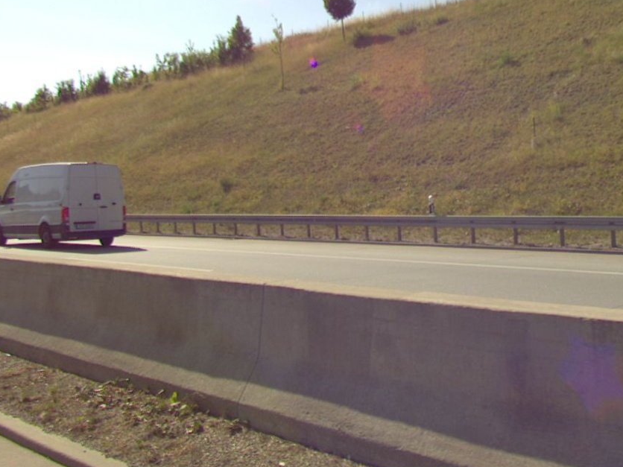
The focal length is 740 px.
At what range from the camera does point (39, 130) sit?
81.9 m

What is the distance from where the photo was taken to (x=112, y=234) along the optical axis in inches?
788

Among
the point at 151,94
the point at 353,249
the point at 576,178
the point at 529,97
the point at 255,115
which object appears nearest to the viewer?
the point at 353,249

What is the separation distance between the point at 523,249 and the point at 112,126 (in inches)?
2063

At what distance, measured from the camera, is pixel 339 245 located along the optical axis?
22736 millimetres

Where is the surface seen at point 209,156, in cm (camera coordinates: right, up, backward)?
(-572, 430, -4312)

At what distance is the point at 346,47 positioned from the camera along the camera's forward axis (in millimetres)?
60466

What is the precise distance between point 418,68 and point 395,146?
13.5 meters

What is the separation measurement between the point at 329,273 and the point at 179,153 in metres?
35.1

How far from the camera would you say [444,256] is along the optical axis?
54.9ft

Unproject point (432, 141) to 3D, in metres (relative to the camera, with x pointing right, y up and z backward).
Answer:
(4.98, 3.65, -29.98)

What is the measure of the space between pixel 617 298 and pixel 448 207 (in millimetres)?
14623

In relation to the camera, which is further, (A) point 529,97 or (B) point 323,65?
(B) point 323,65

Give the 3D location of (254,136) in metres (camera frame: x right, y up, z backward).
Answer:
(-3.24, 5.51, -43.64)

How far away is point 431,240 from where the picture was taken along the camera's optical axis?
2103 cm

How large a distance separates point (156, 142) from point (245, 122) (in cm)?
737

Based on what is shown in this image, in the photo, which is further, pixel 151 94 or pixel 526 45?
pixel 151 94

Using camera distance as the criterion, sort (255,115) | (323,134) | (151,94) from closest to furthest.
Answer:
(323,134) < (255,115) < (151,94)

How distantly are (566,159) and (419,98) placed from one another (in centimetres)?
1495

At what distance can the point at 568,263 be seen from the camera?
14.2 meters

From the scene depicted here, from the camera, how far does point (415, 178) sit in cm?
2707

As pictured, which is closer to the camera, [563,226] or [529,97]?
[563,226]

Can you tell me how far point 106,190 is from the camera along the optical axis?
20501 millimetres
